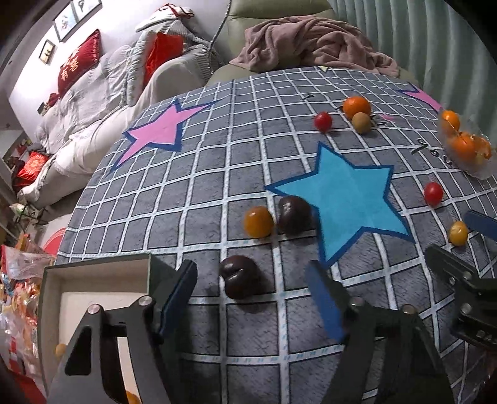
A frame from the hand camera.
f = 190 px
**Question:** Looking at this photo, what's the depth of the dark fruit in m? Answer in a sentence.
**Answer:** In camera coordinates, the dark fruit has a depth of 0.110m.

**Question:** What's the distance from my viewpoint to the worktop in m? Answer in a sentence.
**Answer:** Measured from the camera, the worktop is 0.179m away.

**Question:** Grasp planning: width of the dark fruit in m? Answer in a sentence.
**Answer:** Measured across, the dark fruit comes to 0.024m.

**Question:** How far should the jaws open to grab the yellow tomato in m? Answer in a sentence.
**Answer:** A grasp on the yellow tomato requires a jaw opening of about 0.021m.

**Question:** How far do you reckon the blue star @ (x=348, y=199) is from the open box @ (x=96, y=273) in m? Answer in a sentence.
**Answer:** The estimated distance from the open box to the blue star is 0.238m.

